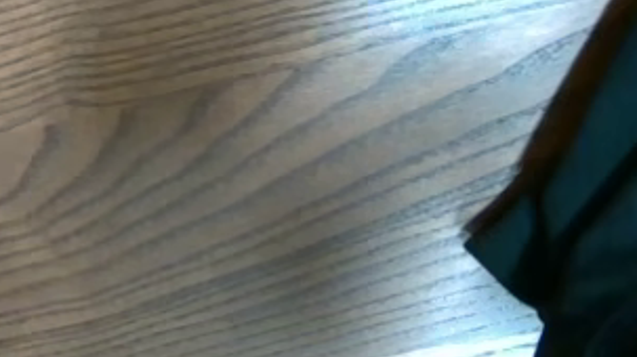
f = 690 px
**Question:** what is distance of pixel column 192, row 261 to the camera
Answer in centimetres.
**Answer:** 26.4 centimeters

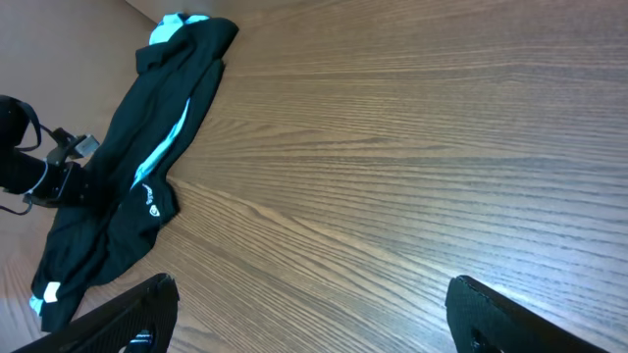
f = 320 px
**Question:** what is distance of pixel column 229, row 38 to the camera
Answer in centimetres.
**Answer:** 63.9 centimeters

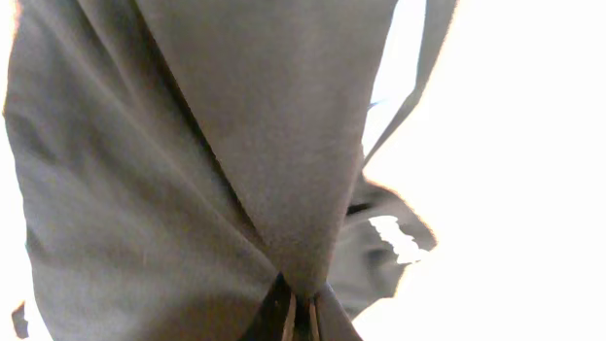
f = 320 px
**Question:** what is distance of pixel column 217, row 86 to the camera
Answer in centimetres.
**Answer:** 20.1 centimeters

